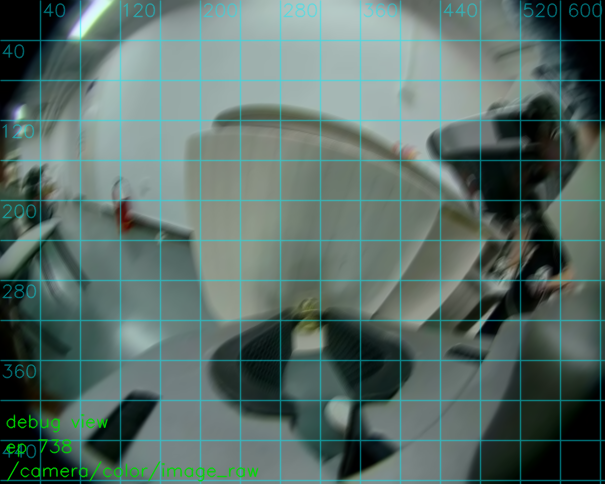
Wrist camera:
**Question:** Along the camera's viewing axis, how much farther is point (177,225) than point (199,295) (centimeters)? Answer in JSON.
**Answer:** {"value_cm": 23.4}

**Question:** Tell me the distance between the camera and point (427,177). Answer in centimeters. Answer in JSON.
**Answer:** {"value_cm": 22.8}

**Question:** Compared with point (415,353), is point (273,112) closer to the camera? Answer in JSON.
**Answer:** {"value": false}

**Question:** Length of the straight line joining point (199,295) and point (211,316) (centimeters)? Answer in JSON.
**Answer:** {"value_cm": 14.9}

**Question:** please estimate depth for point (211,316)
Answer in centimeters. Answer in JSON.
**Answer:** {"value_cm": 60.1}

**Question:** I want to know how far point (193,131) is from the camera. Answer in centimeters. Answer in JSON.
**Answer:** {"value_cm": 60.6}

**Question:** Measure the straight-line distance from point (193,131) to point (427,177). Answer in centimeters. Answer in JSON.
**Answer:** {"value_cm": 114.3}

